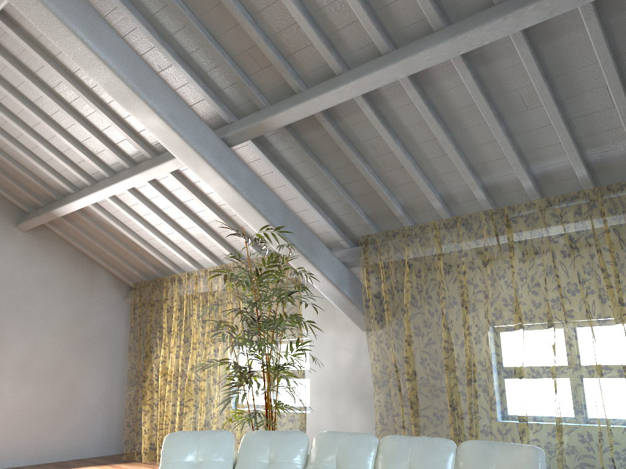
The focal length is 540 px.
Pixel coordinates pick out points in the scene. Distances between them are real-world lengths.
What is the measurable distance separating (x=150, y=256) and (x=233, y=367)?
3373 millimetres

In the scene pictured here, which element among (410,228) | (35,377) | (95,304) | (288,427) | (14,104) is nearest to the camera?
(14,104)

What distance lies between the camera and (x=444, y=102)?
4264 mm

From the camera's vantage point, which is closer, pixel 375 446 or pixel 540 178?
pixel 375 446

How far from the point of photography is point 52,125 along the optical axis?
5.91 metres

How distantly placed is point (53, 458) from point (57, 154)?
14.2 feet

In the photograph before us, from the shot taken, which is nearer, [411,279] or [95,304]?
[95,304]

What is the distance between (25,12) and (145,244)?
4.00 metres

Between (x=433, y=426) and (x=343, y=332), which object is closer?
(x=343, y=332)

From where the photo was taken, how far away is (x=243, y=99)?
15.9ft

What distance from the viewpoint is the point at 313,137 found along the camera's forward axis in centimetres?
498

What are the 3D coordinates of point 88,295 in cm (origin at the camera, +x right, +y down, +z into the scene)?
(-348, 95, 841)

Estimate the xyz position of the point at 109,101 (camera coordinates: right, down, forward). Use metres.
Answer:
(-2.02, -1.33, 5.38)

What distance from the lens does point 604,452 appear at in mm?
8566

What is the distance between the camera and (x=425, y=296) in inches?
455

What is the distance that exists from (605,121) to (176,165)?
3.83m

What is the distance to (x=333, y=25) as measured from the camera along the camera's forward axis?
13.1ft

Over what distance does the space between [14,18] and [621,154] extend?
17.2ft

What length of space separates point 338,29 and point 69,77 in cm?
282

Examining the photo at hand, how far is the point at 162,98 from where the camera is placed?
4.49 meters

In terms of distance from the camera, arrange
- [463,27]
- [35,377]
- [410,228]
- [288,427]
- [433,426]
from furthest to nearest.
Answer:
[288,427], [410,228], [433,426], [35,377], [463,27]

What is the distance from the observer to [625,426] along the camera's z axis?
8692 mm

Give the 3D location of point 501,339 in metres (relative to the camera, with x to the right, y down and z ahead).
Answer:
(3.60, 2.00, 10.35)
